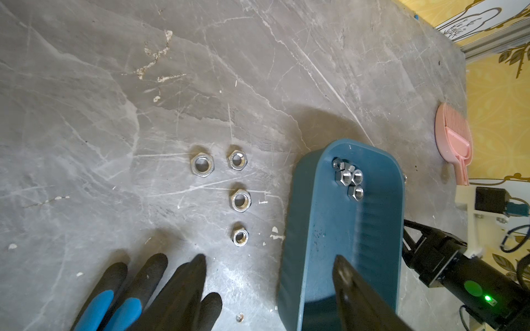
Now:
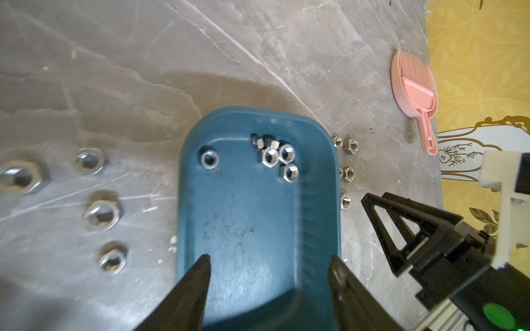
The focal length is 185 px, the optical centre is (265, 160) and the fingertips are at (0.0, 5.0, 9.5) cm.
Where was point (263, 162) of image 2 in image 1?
[341, 181]
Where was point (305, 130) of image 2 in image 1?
[381, 161]
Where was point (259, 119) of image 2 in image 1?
[351, 148]
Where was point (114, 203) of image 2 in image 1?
[247, 193]
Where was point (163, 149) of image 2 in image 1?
[276, 159]
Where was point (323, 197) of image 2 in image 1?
[387, 218]
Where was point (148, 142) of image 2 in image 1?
[268, 151]
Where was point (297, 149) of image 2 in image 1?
[365, 175]
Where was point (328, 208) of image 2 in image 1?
[391, 228]
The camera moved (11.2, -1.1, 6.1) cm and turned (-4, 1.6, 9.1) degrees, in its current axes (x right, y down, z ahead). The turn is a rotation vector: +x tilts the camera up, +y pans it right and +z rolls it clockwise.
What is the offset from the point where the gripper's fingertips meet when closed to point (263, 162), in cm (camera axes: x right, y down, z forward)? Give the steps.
Match in image 1: (341, 181)
Lens distortion: small
Without the rotation = (341, 181) rotated by (4, -1.6, -9.1) degrees = (336, 156)
Disparity in x = 336 - 263 = 73 px
Pixels from centre = 336 - 265 = 71 px
Depth = (focal length · move right - pixels from centre · move ahead) / disparity = (185 · 11.2 - 71 · 6.1) / 73 = (2072 - 433.1) / 73 = 1638.9 / 73 = 22.5 cm
Right of the camera = (x - centre x) · depth / focal length = (263 - 265) · 22.5 / 185 = -0.2 cm
Down from the camera = (y - centre y) · depth / focal length = (162 - 160) · 22.5 / 185 = 0.2 cm
Offset = (right, down, depth) - fingertips = (-0.2, 0.2, 22.5) - (0.0, 5.0, 9.5) = (-0.2, -4.8, 13.0) cm
Would the fingertips close on that exact spot? no
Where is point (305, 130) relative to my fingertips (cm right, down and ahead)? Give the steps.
Match in image 1: (381, 161)
Lens distortion: small
Without the rotation = (381, 161) rotated by (4, -1.6, -9.1) degrees = (372, 130)
Disparity in x = 372 - 305 = 67 px
Pixels from centre = 372 - 265 = 107 px
Depth = (focal length · move right - pixels from centre · move ahead) / disparity = (185 · 11.2 - 107 · 6.1) / 67 = (2072 - 652.7) / 67 = 1419.3 / 67 = 21.2 cm
Right of the camera ≈ 4.5 cm
Down from the camera ≈ -3.3 cm
Offset = (right, down, depth) - fingertips = (4.5, -3.3, 21.2) - (0.0, 5.0, 9.5) = (4.5, -8.3, 11.7) cm
Would the fingertips close on that exact spot? no
